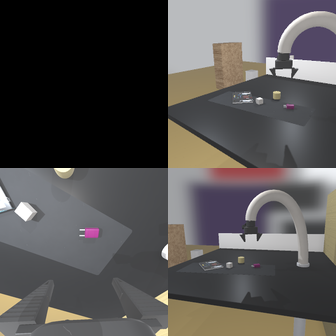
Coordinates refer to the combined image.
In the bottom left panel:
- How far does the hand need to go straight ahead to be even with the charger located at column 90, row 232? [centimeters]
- Looks like 17.2 centimeters.
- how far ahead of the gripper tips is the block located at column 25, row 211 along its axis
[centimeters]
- Approximately 16.0 centimeters.
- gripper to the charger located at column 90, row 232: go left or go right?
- Should be right.
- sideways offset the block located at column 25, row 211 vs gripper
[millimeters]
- Roughly 139 millimeters to the left.
